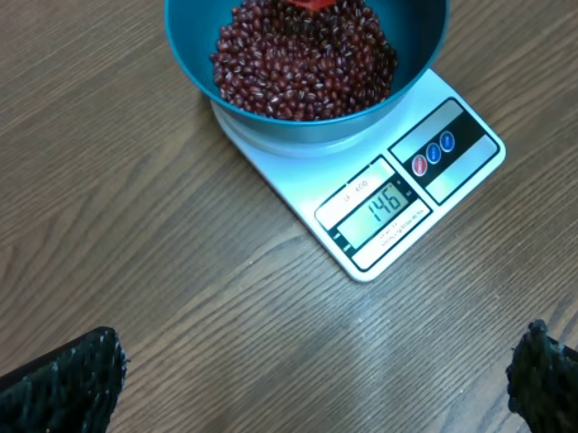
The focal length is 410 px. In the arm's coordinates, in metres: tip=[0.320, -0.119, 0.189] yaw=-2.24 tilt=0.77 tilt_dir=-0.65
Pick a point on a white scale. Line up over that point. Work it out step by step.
White scale: pixel (372, 185)
Spot straight below the gripper: (328, 345)
Gap right in the image ≈ 0.030 m
Gap up in the image ≈ 0.109 m
Image right, in the arm's axes = (cos(yaw), sin(yaw)) = (cos(-2.24), sin(-2.24)) = (-0.620, -0.784)
Image up, in the arm's axes = (-sin(yaw), cos(yaw)) = (0.784, -0.620)
Move = gap right × image right + gap up × image up = 0.030 × (-0.620, -0.784) + 0.109 × (0.784, -0.620) = (0.067, -0.091) m
New position = tip + move = (0.320, -0.119) + (0.067, -0.091) = (0.387, -0.210) m
Distance to move = √(0.067² + (-0.091)²) = 0.113 m
Lined up before the move (within 0.02 m)? 0.113 ≥ 0.02, so no
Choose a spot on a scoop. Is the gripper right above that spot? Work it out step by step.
Scoop: pixel (325, 0)
Spot straight below the gripper: (328, 345)
Gap right in the image ≈ -0.003 m
Gap up in the image ≈ 0.195 m
Image right, in the arm's axes = (cos(yaw), sin(yaw)) = (cos(-2.24), sin(-2.24)) = (-0.620, -0.784)
Image up, in the arm's axes = (-sin(yaw), cos(yaw)) = (0.784, -0.620)
Move = gap right × image right + gap up × image up = -0.003 × (-0.620, -0.784) + 0.195 × (0.784, -0.620) = (0.155, -0.119) m
New position = tip + move = (0.320, -0.119) + (0.155, -0.119) = (0.475, -0.238) m
Distance to move = √(0.155² + (-0.119)²) = 0.195 m
Lined up (within 0.02 m)? 0.195 ≥ 0.02, so no
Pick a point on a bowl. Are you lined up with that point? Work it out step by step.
Bowl: pixel (408, 0)
Spot straight below the gripper: (328, 345)
Gap right in the image ≈ 0.054 m
Gap up in the image ≈ 0.225 m
Image right, in the arm's axes = (cos(yaw), sin(yaw)) = (cos(-2.24), sin(-2.24)) = (-0.620, -0.784)
Image up, in the arm's axes = (-sin(yaw), cos(yaw)) = (0.784, -0.620)
Move = gap right × image right + gap up × image up = 0.054 × (-0.620, -0.784) + 0.225 × (0.784, -0.620) = (0.143, -0.182) m
New position = tip + move = (0.320, -0.119) + (0.143, -0.182) = (0.463, -0.301) m
Distance to move = √(0.143² + (-0.182)²) = 0.231 m
Lined up (within 0.02 m)? 0.231 ≥ 0.02, so no
